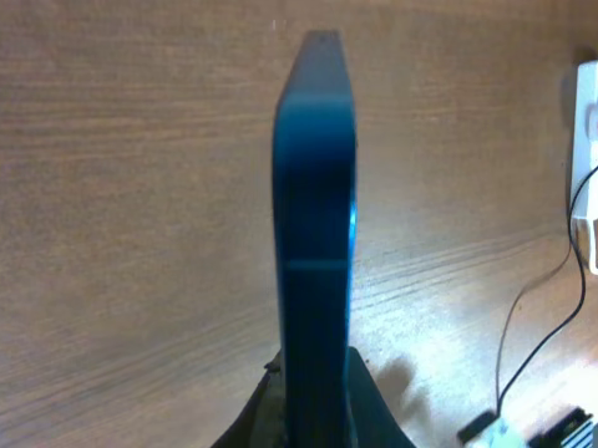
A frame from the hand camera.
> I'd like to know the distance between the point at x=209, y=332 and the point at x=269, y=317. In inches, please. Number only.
2
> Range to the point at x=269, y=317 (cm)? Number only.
34
